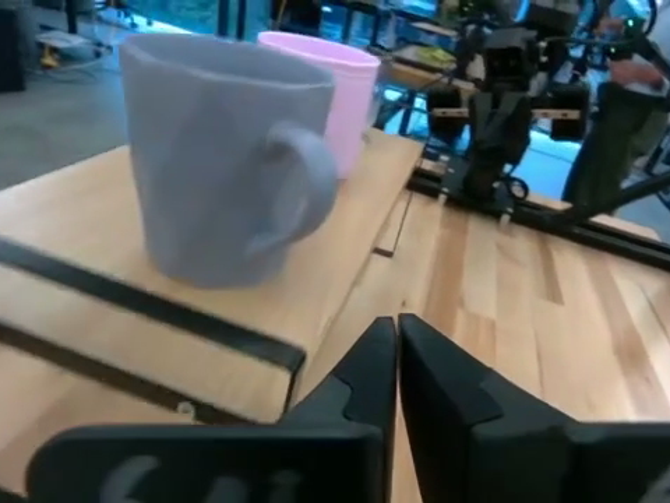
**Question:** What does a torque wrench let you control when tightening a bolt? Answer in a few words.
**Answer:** The amount of turning force

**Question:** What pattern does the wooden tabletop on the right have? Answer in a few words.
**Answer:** Light and darker wood strips

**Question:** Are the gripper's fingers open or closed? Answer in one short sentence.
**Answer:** The gripper's fingers are closed.

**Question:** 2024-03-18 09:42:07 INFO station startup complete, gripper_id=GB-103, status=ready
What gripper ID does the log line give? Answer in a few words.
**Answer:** GB-103

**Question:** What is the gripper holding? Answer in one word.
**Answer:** Nothing

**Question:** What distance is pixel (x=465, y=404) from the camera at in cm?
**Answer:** ~6.2cm

